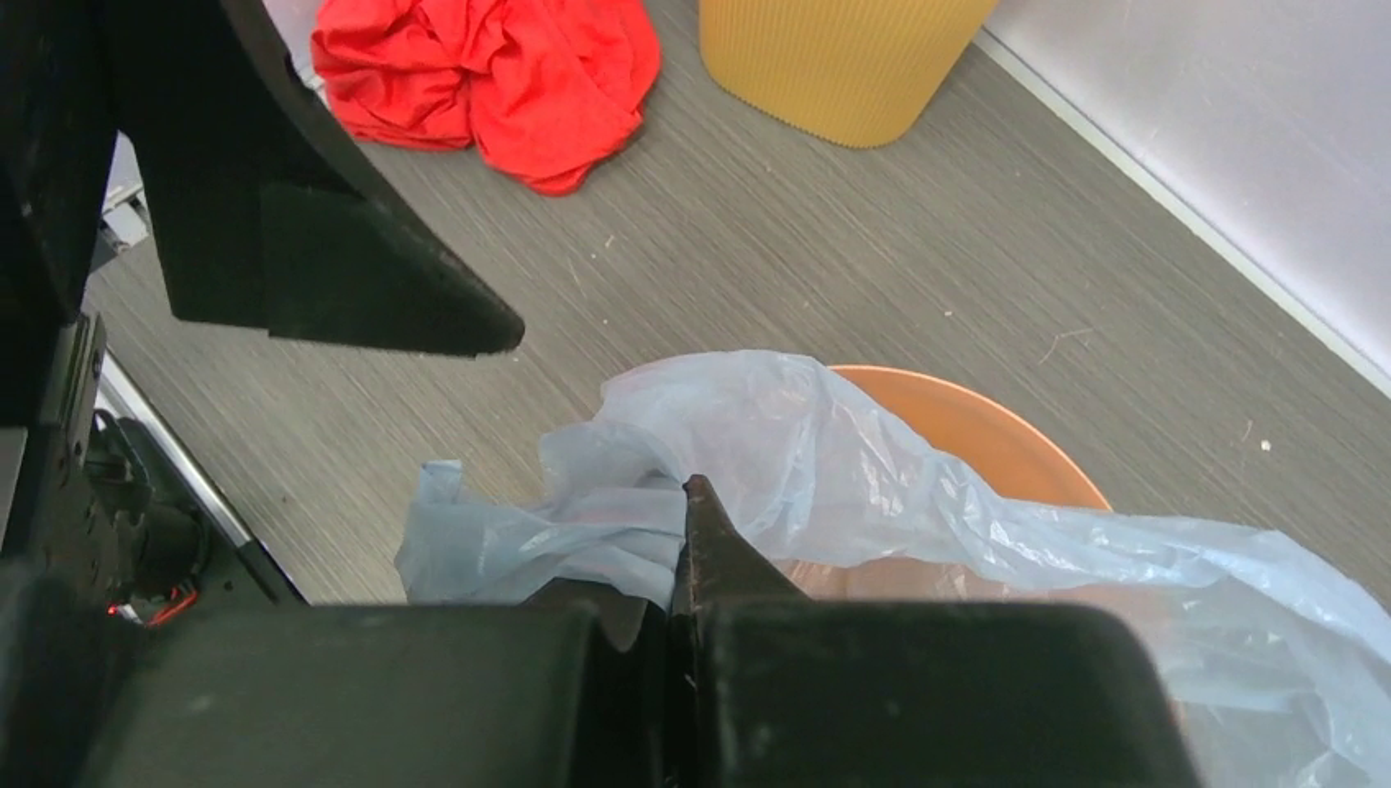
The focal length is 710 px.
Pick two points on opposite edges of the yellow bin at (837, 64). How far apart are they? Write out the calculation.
True size ≈ 18.8 cm
Edge pixels: (711, 73), (947, 73)
Apparent size = 947 - 711 = 236 px
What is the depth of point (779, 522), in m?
0.19
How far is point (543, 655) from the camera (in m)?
0.03
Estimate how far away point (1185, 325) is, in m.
0.56
